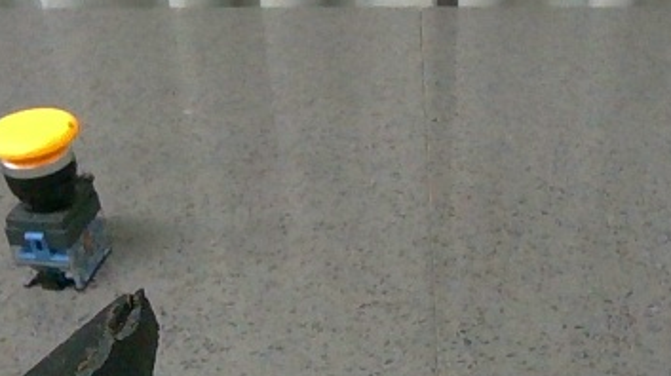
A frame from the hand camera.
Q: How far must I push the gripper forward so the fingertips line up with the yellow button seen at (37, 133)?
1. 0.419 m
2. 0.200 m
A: 2. 0.200 m
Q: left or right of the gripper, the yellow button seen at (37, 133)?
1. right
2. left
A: 2. left
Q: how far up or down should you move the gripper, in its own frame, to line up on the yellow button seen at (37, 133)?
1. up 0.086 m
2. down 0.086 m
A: 2. down 0.086 m
